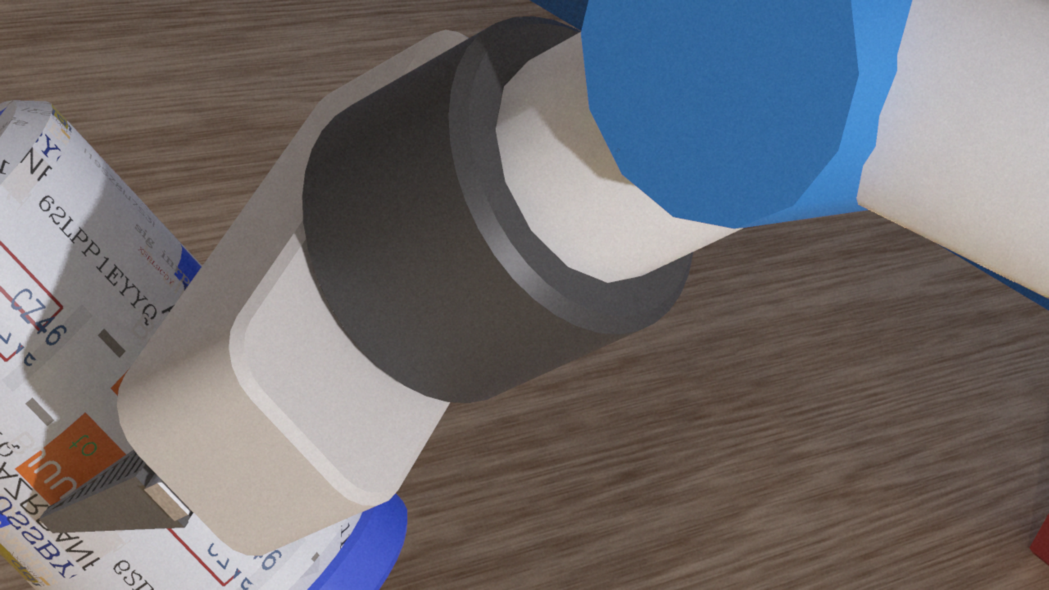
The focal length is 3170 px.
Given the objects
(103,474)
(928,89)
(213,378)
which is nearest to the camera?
(928,89)

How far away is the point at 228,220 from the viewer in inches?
113.88

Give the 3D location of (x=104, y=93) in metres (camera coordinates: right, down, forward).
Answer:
(-0.399, -0.192, 3.014)

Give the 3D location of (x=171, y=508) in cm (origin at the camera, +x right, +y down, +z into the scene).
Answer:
(-7.8, 4.7, 70.4)

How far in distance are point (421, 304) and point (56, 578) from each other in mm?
152

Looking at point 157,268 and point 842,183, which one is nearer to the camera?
point 842,183

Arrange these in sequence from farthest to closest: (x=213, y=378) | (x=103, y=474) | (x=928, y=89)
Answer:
(x=103, y=474) > (x=213, y=378) > (x=928, y=89)

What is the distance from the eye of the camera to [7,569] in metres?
2.31

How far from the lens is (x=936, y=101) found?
59.0 centimetres

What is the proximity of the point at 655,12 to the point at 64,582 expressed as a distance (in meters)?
0.24

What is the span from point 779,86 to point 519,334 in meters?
0.10

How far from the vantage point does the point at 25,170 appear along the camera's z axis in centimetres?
74.6

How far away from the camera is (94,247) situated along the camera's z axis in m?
0.75

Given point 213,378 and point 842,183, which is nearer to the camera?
point 842,183

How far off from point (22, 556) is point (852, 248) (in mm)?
2645

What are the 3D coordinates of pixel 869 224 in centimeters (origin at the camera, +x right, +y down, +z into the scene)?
(37.5, -7.6, 344.6)

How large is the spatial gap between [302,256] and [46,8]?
248.2cm

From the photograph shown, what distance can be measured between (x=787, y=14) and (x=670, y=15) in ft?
0.09

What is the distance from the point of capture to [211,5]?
3276mm

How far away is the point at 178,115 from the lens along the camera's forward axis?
3034mm

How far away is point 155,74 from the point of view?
3090 mm

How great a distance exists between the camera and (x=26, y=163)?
0.75m
